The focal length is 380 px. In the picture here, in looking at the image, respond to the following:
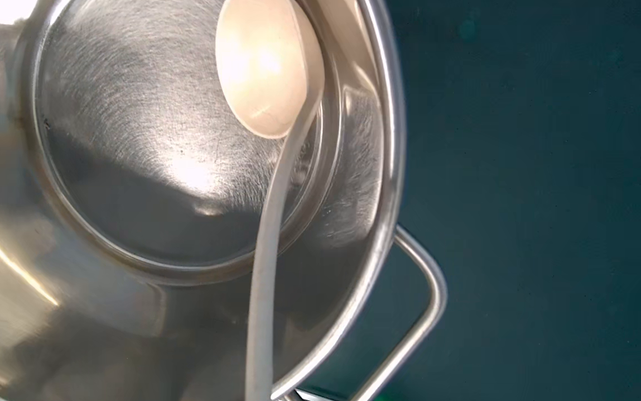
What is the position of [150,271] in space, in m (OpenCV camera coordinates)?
(-0.155, 0.060, 0.316)

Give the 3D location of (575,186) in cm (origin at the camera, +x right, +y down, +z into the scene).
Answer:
(20.1, -0.8, 35.3)

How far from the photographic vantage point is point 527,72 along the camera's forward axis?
326 mm

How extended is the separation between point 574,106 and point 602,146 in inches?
1.56

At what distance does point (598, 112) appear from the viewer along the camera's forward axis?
340 millimetres

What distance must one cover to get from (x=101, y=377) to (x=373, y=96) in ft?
0.697

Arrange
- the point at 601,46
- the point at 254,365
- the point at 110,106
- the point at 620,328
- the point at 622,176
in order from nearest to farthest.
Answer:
the point at 254,365 < the point at 110,106 < the point at 601,46 < the point at 622,176 < the point at 620,328

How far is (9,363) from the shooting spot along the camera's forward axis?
178 millimetres

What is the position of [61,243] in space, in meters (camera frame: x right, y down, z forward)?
(-0.214, 0.032, 0.275)

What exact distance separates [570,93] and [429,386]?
26.4 cm

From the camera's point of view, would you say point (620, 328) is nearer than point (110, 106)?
No

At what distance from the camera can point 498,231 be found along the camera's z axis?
35.5 centimetres

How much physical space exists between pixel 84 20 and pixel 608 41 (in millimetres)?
389

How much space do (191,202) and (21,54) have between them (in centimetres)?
16.4

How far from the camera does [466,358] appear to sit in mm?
384

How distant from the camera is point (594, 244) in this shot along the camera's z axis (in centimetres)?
36.7

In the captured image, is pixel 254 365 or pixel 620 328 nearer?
pixel 254 365

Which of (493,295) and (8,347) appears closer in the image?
(8,347)

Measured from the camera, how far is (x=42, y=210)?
272 mm

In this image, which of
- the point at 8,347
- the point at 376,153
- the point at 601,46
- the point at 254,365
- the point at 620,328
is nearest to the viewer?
the point at 254,365

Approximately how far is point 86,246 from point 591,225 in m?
0.432

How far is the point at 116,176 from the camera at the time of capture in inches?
11.81

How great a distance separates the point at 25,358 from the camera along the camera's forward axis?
7.39 inches
